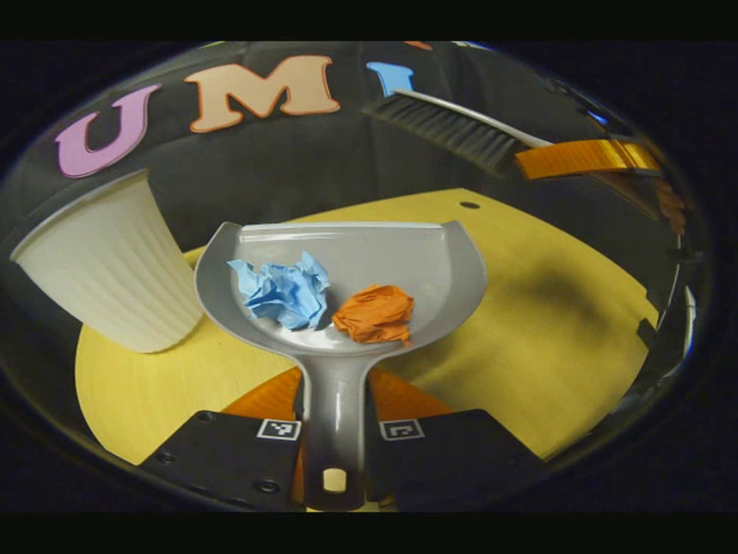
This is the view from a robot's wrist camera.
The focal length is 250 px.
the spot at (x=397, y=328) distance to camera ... 15.9 centimeters
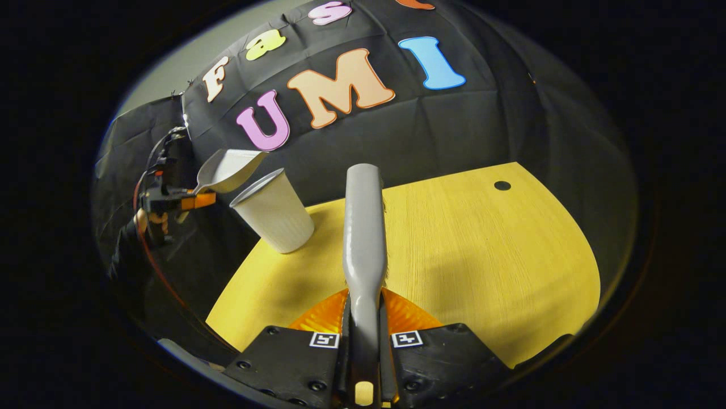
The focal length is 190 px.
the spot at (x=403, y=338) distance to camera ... 6.2 centimeters
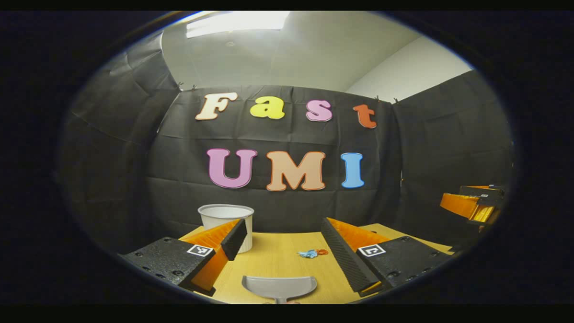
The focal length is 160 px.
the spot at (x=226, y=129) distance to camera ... 66.2 centimeters
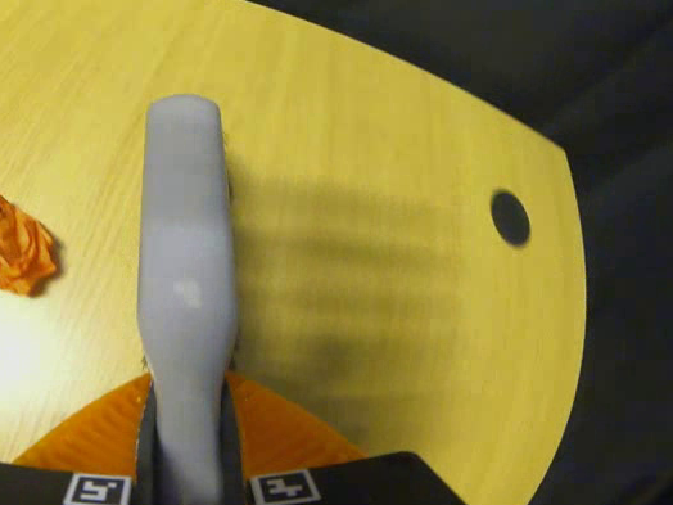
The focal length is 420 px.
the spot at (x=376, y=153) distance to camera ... 29.3 centimeters
